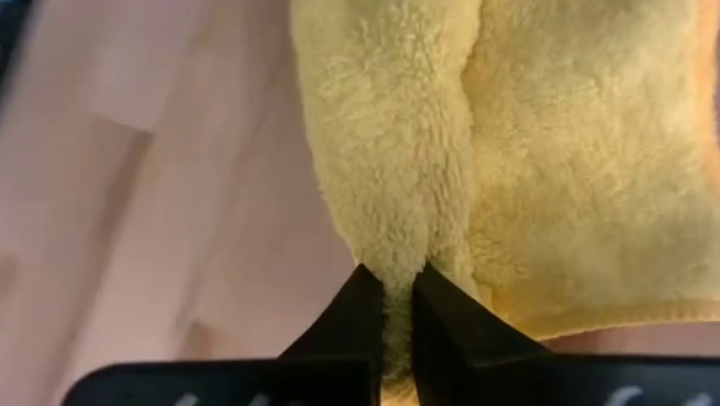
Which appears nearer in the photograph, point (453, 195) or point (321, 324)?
point (321, 324)

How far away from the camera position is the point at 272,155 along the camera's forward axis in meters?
0.118

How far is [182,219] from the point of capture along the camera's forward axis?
0.125 m

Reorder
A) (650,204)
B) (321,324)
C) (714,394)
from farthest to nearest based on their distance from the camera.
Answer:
1. (650,204)
2. (321,324)
3. (714,394)

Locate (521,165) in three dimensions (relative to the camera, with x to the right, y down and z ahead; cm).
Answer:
(4.5, -1.1, 11.3)

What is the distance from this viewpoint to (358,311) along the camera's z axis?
0.074 m

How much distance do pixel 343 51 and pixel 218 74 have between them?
44 mm

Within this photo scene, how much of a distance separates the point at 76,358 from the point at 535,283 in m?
0.149

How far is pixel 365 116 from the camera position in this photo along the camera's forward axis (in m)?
0.108

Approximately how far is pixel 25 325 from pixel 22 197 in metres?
0.047

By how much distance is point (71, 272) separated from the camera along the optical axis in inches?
5.34

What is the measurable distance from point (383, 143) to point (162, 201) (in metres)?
0.075

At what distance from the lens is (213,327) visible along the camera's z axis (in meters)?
0.118

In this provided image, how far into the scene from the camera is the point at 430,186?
0.344 ft

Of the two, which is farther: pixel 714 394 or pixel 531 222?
pixel 531 222

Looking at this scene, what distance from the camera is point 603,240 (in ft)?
0.351

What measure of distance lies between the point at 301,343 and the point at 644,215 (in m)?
0.095

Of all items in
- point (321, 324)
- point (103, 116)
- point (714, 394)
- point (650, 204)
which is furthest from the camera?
point (103, 116)

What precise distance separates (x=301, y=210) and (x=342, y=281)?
23 millimetres

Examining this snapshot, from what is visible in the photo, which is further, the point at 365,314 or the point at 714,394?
the point at 365,314

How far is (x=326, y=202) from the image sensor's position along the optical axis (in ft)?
0.369

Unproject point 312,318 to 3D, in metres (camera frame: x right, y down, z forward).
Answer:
(-0.013, 0.032, 0.110)

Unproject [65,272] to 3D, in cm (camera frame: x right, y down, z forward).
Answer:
(-10.3, 2.4, 13.6)
